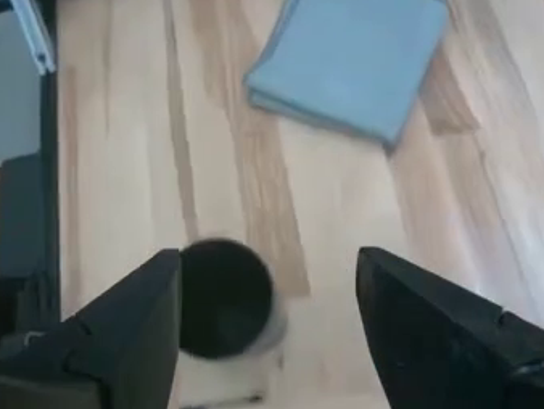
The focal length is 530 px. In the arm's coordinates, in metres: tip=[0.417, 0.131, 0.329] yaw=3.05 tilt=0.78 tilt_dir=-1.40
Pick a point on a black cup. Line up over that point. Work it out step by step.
Black cup: at (229, 309)
Spot straight below the gripper: (337, 357)
Offset right in the image ~ -0.058 m
Offset up in the image ~ 0.021 m
Image right, in the arm's axes = (cos(yaw), sin(yaw)) = (cos(3.05), sin(3.05)) = (-0.996, 0.091)
Image up, in the arm's axes = (-sin(yaw), cos(yaw)) = (-0.091, -0.996)
Move = offset right * image right + offset up * image up = -0.058 * (-0.996, 0.091) + 0.021 * (-0.091, -0.996) = (0.056, -0.026) m
Goal = tip + move = (0.417, 0.131) + (0.056, -0.026) = (0.473, 0.105) m
Length of the move = sqrt(0.056**2 + (-0.026)**2) = 0.062 m
Lined up to begin with (within 0.02 m)? 0.062 >= 0.02, so no
